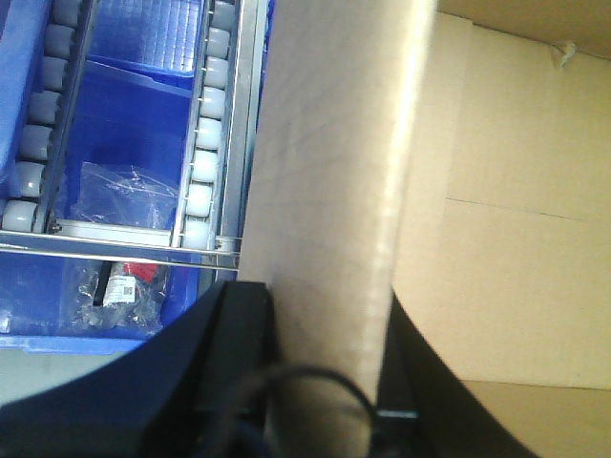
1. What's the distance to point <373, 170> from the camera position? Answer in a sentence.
Relative to the camera, point <373, 170> sits at a depth of 7.6 centimeters.
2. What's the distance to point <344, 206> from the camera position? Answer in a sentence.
Relative to the camera, point <344, 206> sits at a depth of 8.0 centimeters.
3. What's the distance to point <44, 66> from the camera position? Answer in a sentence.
Relative to the camera, point <44, 66> sits at a depth of 44.8 centimeters.
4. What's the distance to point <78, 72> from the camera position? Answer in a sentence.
Relative to the camera, point <78, 72> sits at a depth of 46.0 centimeters.
